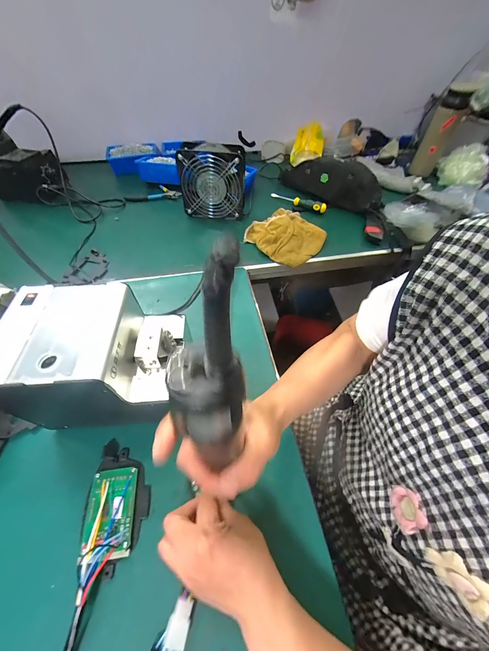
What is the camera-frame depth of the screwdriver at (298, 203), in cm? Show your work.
Edges: (270, 195), (326, 209)
Physical size across the view ≈ 15.8 cm
Apparent size = √((326 - 270)² + (209 - 195)²) = 58 px
Focal length ≈ 250 px
Depth = focal length × physical size / apparent size = 250 × 15.8 / 58 = 68.1 cm
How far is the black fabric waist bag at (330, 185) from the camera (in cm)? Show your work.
Edges: (281, 172), (381, 199)
Physical size across the view ≈ 29.1 cm
Apparent size = √((381 - 281)² + (199 - 172)²) = 104 px
Depth = focal length × physical size / apparent size = 250 × 29.1 / 104 = 70.0 cm
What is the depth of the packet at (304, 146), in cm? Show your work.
Edges: (318, 122), (292, 166)
Physical size across the view ≈ 16.2 cm
Apparent size = √((318 - 292)² + (166 - 122)²) = 51 px
Depth = focal length × physical size / apparent size = 250 × 16.2 / 51 = 79.4 cm
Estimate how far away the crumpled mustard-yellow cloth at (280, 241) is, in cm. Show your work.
Edges: (253, 221), (309, 259)
Physical size across the view ≈ 16.0 cm
Apparent size = √((309 - 253)² + (259 - 221)²) = 68 px
Depth = focal length × physical size / apparent size = 250 × 16.0 / 68 = 58.8 cm
